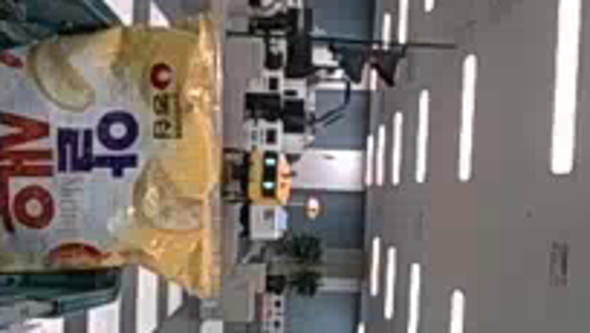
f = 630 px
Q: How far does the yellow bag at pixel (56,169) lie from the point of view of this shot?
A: 39.3 cm, roughly.
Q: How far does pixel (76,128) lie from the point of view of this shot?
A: 39.8 cm, roughly.
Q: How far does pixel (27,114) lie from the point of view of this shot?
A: 39.5 cm, roughly.
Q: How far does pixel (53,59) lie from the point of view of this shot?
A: 40.4 cm, roughly.
